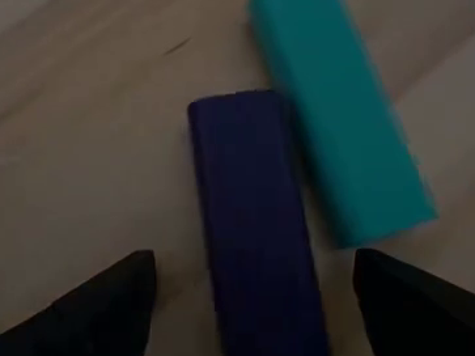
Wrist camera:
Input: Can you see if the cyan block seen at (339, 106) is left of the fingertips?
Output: No
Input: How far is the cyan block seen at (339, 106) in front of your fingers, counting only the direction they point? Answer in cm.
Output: Roughly 1.1 cm
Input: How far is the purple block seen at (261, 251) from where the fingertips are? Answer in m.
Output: Roughly 0.014 m
